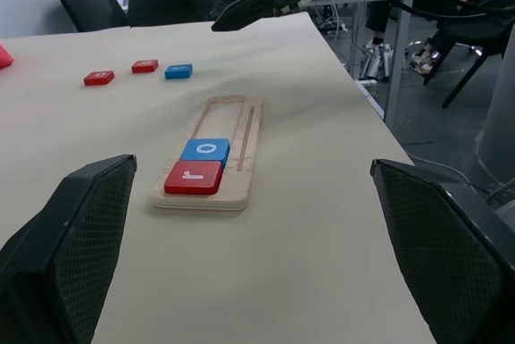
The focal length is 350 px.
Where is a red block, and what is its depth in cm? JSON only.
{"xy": [192, 177], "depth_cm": 20.1}
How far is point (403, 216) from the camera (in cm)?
8.4
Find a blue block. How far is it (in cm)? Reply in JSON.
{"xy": [200, 149], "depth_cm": 22.6}
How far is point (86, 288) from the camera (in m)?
0.07
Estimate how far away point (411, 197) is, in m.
0.08
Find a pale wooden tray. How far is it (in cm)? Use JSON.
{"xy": [232, 118], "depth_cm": 28.5}
